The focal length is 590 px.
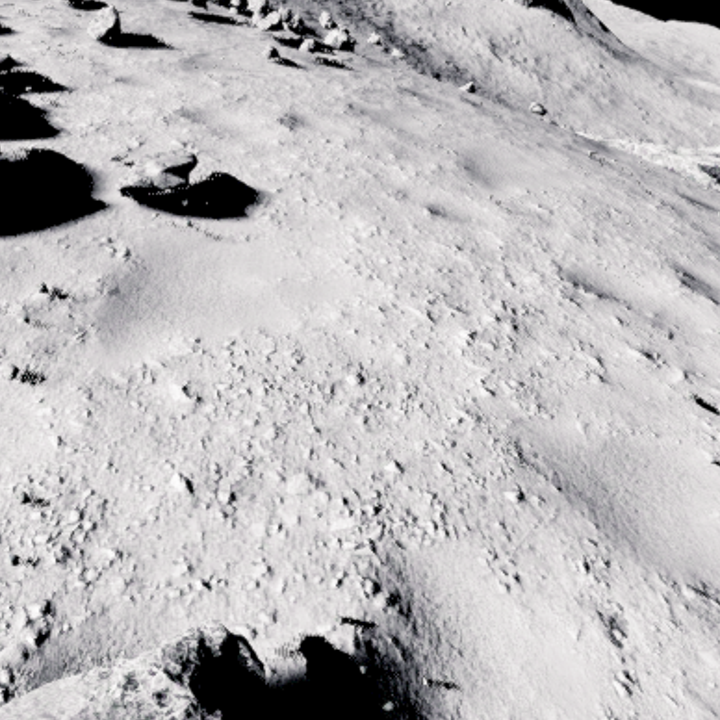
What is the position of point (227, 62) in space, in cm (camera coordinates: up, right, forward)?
(397, -183, 827)

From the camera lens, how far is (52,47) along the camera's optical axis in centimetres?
756

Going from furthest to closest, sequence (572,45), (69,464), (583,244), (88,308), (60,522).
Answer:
(572,45) > (583,244) > (88,308) > (69,464) > (60,522)

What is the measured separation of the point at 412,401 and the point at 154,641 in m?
1.69

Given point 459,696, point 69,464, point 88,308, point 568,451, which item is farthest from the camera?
point 88,308

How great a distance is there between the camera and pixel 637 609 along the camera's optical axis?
2230mm

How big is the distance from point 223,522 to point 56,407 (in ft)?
3.21

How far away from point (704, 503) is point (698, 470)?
239mm

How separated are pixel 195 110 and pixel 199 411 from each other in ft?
15.6

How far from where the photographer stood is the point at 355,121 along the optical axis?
6.98 metres

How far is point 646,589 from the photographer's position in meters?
2.32

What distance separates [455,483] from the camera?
102 inches

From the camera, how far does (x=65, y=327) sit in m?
2.99

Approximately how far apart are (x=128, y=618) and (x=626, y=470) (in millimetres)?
2289

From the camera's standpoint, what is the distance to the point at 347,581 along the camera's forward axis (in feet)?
6.82

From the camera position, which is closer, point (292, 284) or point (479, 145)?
point (292, 284)

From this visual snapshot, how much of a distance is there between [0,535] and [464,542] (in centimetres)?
173

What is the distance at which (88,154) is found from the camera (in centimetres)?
493

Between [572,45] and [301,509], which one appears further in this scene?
[572,45]

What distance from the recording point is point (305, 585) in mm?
2031

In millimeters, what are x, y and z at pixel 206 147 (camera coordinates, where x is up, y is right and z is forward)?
(1901, -1411, 5474)

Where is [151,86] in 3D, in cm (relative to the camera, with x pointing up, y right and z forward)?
(307, -239, 685)
